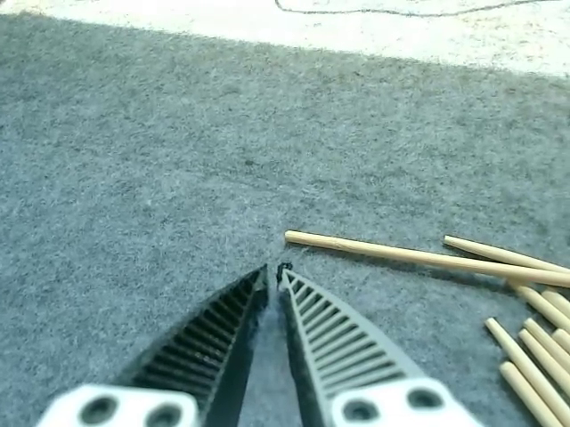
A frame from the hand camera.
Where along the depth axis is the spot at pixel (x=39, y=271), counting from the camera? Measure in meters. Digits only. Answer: 0.219
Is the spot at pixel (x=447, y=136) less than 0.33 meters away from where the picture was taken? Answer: yes
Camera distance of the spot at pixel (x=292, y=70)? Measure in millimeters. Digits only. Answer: 269
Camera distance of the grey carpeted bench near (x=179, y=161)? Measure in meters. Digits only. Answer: 0.243
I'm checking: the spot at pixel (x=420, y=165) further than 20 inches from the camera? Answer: no
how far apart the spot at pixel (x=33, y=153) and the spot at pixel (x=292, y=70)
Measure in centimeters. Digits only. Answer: 18.1
